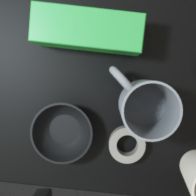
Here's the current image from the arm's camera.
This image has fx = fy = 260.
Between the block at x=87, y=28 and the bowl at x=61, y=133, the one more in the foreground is the block.
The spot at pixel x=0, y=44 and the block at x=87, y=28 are fifteen centimetres apart.
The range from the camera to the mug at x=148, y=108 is thirty-nine centimetres.
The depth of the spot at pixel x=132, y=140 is forty centimetres.
